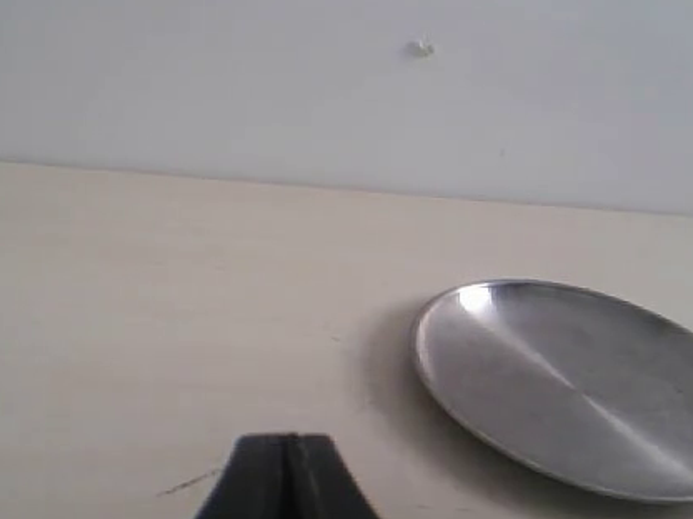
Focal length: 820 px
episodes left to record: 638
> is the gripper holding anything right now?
No, the gripper isn't holding anything.
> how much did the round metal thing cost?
Can't tell from the photo.
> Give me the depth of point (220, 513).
9.0 centimetres
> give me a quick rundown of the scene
A shallow, round, shiny metal dish sits on a pale tabletop at the right, partly cut off by the frame. Dark gripper fingers poke in at the bottom, and there's a plain light wall behind the table. The tabletop has a few dark marks on it.
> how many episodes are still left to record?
638 episodes
